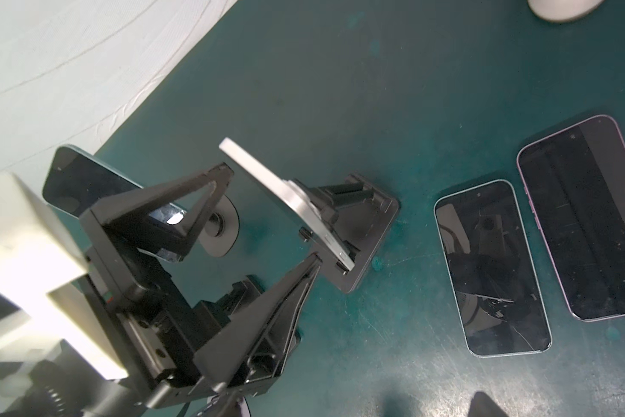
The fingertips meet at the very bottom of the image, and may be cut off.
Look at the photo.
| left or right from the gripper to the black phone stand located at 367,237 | Right. |
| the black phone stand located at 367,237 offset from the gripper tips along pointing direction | 222 millimeters. |
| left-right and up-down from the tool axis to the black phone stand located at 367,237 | Right by 17 millimeters / down by 47 millimeters. |
